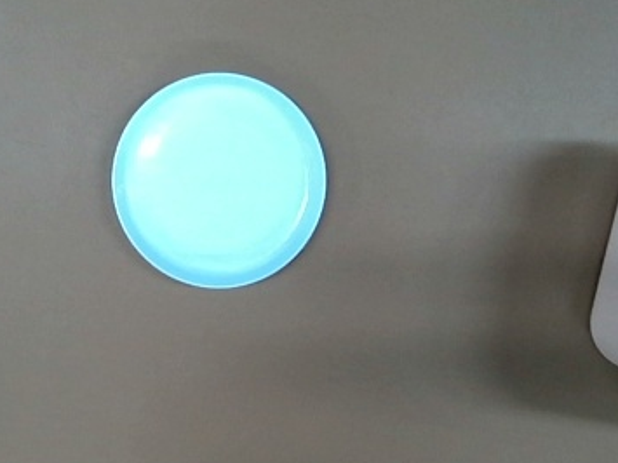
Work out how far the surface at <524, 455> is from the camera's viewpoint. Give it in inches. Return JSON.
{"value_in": 26.3}
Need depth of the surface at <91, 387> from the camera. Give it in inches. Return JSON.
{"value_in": 23.6}
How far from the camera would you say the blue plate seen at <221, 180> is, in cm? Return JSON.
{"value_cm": 59.8}
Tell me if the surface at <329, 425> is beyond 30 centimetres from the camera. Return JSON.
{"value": true}
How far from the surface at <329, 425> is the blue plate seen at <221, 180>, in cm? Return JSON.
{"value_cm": 25.2}
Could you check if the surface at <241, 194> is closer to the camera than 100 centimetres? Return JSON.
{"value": true}
